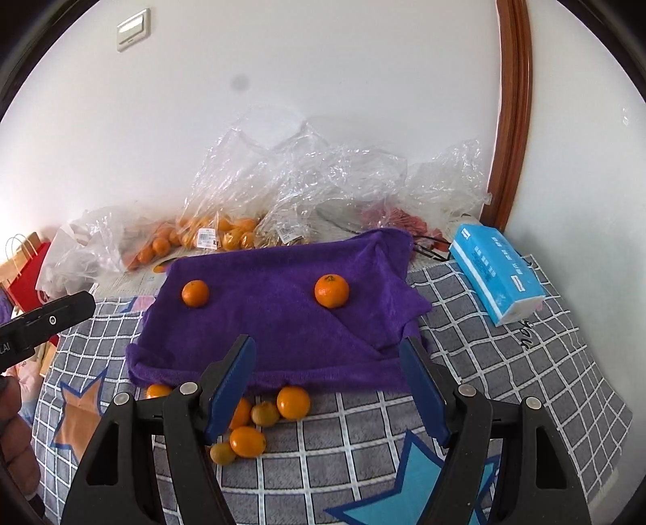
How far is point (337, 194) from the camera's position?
36.0 cm

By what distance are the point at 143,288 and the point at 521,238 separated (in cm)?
80.9

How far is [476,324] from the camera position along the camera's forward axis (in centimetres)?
27.3

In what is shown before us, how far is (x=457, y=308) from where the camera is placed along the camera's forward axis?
0.302 metres

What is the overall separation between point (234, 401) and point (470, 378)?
0.252 metres

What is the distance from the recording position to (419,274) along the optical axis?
14.12 inches

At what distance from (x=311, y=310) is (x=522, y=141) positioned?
1.858ft

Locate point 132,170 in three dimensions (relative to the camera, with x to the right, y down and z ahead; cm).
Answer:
(-44.8, -24.1, 40.0)

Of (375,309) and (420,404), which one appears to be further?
(375,309)

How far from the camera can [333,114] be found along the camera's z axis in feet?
1.298

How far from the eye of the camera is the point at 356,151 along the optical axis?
0.293 meters

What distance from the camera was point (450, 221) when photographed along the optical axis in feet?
1.486

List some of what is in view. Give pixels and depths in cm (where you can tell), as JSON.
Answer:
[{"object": "red paper bag", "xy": [24, 271]}, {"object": "checked tablecloth", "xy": [505, 364], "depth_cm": 22.9}, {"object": "blue tissue pack", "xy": [497, 275], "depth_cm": 27.0}, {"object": "towel", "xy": [275, 323], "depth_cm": 30.4}]

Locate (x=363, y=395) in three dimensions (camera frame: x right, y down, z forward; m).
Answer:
(0.037, 0.123, 0.234)

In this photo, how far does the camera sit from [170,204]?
1.540ft

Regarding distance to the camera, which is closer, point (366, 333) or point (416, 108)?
point (366, 333)

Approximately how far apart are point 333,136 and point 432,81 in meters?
0.241

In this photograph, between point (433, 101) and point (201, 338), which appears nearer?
point (201, 338)
